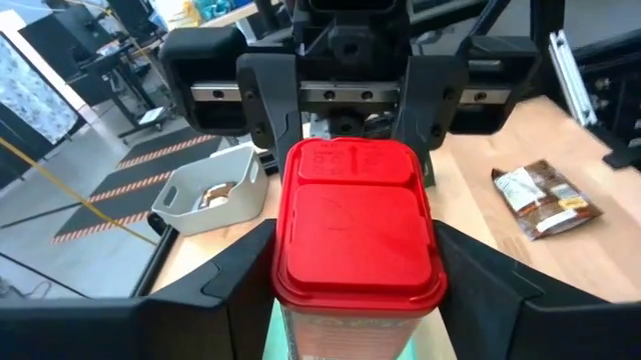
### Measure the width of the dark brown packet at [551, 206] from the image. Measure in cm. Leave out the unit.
8.0

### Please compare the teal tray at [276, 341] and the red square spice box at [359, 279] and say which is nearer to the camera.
red square spice box

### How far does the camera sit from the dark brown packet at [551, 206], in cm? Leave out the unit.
38.2

